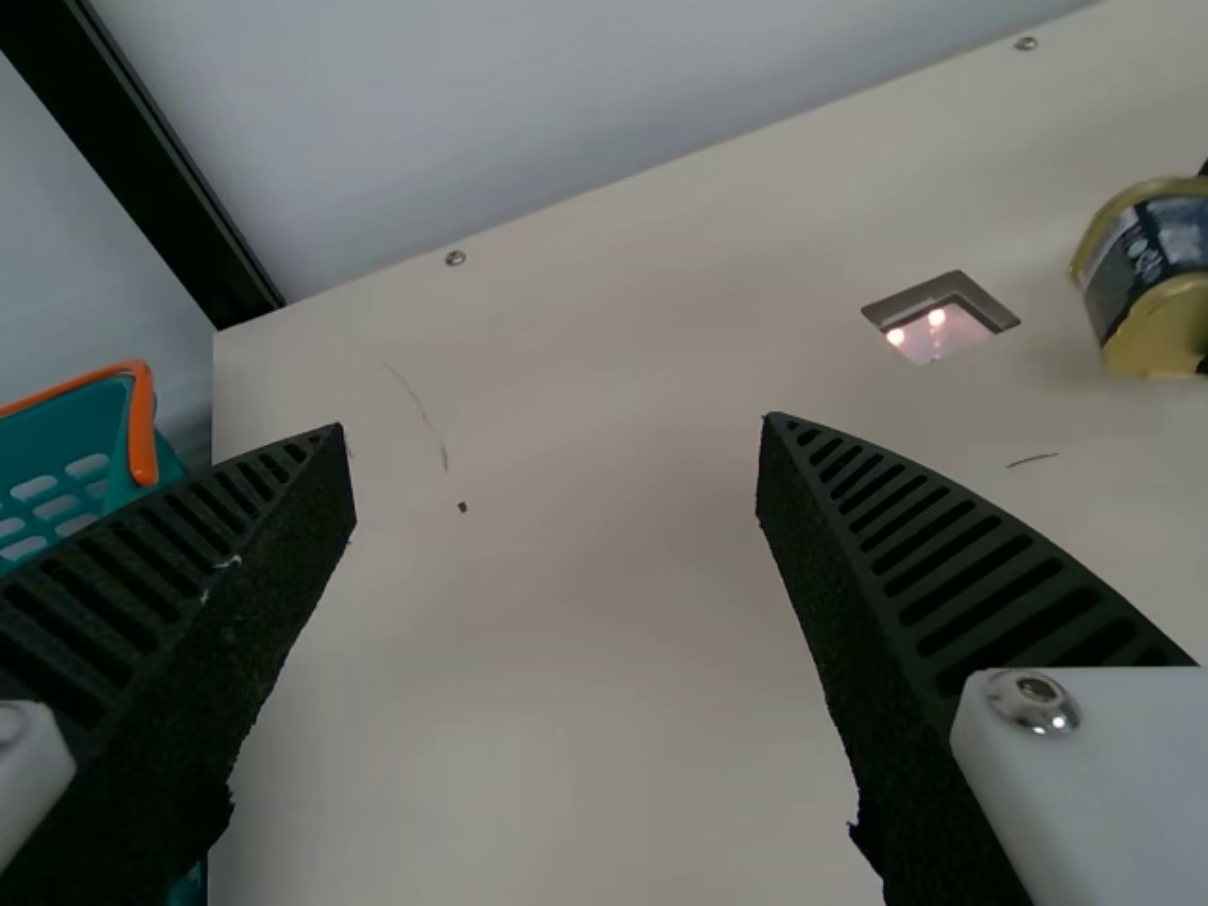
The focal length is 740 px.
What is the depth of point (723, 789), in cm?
26.2
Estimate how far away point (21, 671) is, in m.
0.077
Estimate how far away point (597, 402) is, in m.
0.396
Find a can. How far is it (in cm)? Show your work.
Position in the image: (1139, 268)
Endpoints: (1139, 185), (1139, 374)
Apparent size = 374 - 185 = 189 px
True size: about 7.7 cm
Distance = focal length * true size / apparent size = 740 * 7.7 / 189 = 30.1 cm
